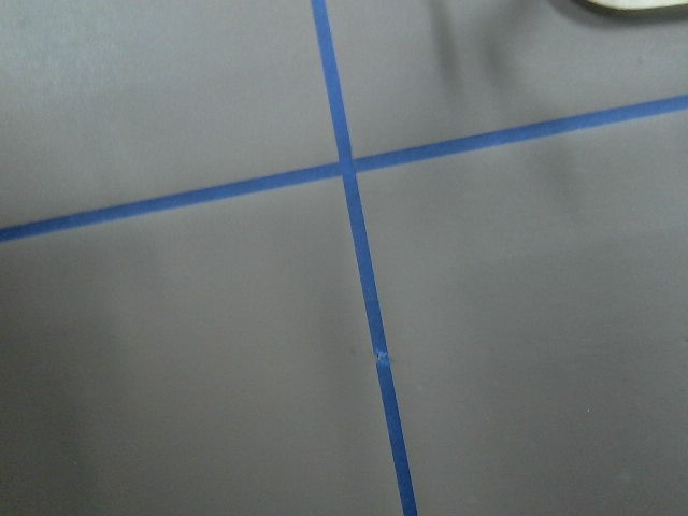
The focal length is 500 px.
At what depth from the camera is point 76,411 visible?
0.363 metres

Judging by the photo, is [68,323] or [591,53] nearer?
[591,53]

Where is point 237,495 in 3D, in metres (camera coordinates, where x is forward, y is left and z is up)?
(0.359, 0.077, -0.168)

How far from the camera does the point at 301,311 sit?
1.154 feet

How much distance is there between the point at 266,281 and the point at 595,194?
0.233m

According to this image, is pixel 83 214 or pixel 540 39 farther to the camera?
pixel 83 214

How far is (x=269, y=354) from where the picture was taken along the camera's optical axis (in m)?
0.354

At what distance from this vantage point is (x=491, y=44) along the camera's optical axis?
33.7 centimetres

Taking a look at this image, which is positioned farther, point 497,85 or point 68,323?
point 68,323

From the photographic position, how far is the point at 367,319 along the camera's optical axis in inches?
13.76

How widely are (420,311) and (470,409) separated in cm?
7.6

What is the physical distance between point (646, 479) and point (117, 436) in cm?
37.4

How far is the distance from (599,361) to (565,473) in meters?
0.081

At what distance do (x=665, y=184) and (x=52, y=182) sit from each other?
1.400ft

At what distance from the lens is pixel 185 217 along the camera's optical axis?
1.162ft

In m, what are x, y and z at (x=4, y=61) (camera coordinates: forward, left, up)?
(0.357, 0.244, 0.143)

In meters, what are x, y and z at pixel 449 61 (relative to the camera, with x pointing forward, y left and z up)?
(0.339, -0.071, 0.135)

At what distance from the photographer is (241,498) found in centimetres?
35.9

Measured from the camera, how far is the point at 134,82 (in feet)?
1.156

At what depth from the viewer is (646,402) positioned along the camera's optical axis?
0.341 meters

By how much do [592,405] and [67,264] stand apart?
38.3 centimetres
